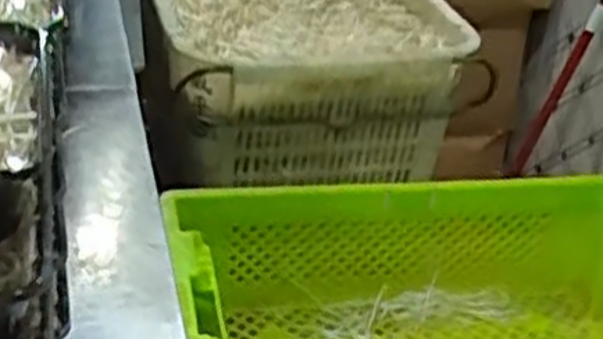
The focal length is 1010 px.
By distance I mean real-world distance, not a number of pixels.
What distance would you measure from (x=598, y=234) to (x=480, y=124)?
79.0 centimetres

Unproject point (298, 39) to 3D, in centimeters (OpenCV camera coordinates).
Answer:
(-0.5, -16.9, 132.7)

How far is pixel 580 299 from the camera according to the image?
1.335 metres

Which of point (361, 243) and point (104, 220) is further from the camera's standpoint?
point (361, 243)

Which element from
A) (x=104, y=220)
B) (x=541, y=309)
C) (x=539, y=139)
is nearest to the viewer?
(x=104, y=220)

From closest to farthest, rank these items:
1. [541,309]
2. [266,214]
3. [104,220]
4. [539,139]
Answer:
[104,220] < [266,214] < [541,309] < [539,139]

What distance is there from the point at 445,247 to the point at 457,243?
16mm

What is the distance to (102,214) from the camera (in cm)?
100.5

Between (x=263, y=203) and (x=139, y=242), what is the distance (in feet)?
0.655

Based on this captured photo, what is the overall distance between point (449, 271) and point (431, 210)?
113mm

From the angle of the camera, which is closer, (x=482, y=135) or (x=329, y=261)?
(x=329, y=261)

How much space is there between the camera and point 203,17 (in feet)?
4.544

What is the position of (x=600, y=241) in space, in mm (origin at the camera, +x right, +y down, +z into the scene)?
(385, 92, 1303)

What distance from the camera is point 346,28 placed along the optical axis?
139.6 centimetres

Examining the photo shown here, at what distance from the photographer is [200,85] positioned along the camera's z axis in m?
1.241

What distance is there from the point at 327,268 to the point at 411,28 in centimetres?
35.6

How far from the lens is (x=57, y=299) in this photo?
0.822 metres

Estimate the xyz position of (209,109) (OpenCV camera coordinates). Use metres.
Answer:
(-0.115, -0.075, 1.266)

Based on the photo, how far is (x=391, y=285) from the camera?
1.289 metres

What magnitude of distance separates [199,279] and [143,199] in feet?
0.334

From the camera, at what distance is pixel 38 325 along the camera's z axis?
60.4 centimetres

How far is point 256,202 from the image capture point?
1.141m

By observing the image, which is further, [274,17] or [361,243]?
[274,17]
